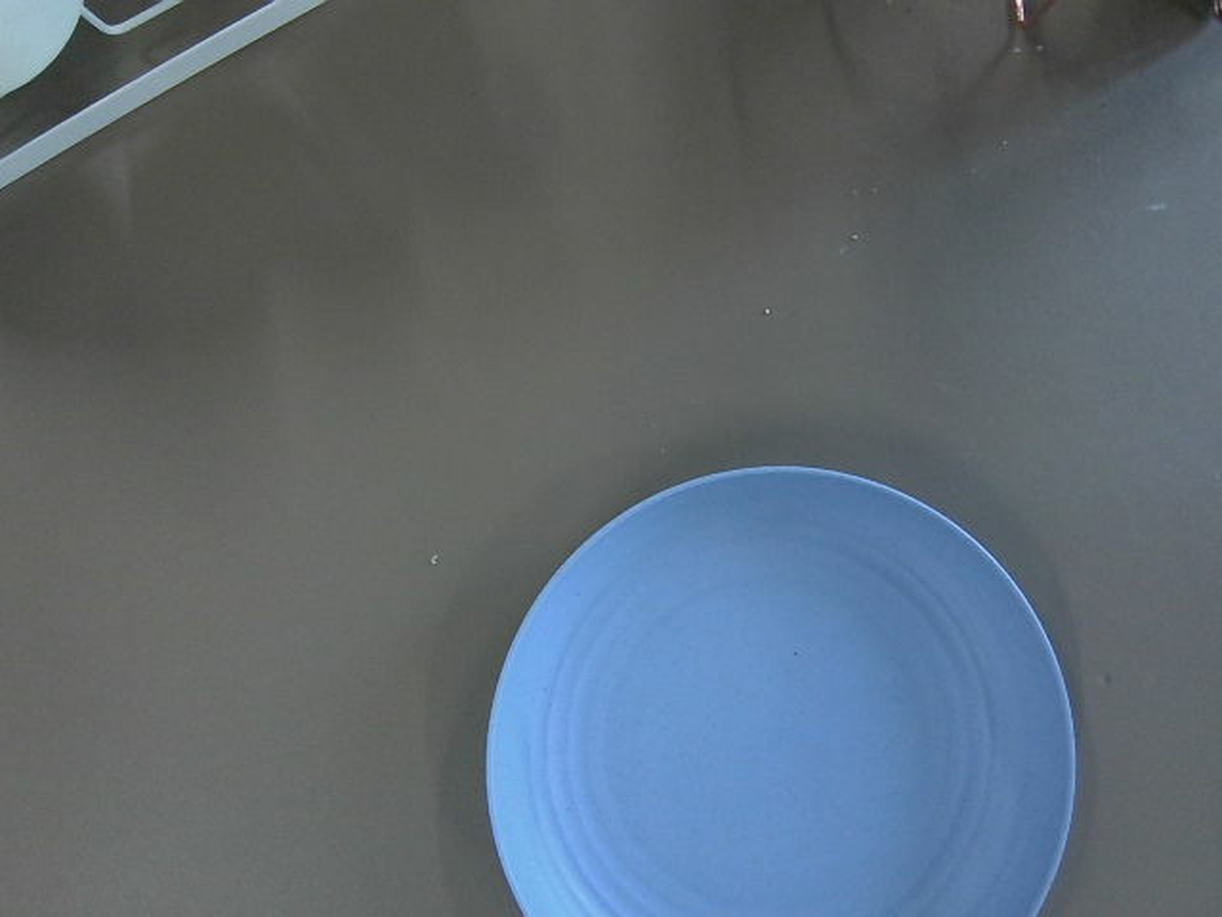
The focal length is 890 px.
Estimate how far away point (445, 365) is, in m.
0.37
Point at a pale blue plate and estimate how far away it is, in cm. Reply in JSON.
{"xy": [783, 702], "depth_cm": 36.0}
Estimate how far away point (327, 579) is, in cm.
36.5
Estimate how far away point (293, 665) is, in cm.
36.2
